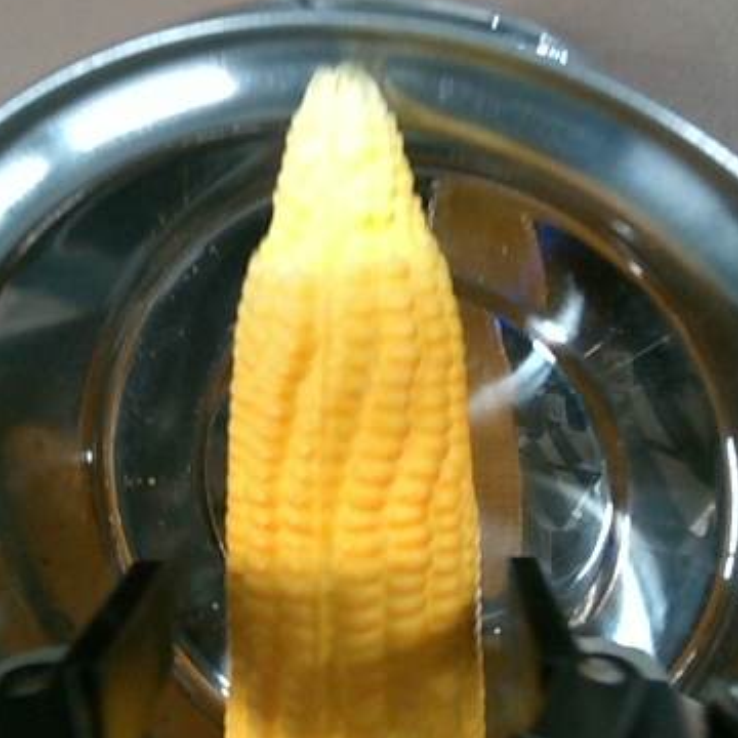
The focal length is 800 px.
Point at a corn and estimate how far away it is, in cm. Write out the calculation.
Position in the image: (353, 511)
Opposite edges: (230, 426), (466, 426)
Apparent size = 466 − 230 = 236 px
Physical size ≈ 4.4 cm
Depth = focal length × physical size ÷ apparent size = 800 × 4.4 ÷ 236 = 14.9 cm
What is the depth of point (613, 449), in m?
0.205
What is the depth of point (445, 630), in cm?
15.1
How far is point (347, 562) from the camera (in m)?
0.143
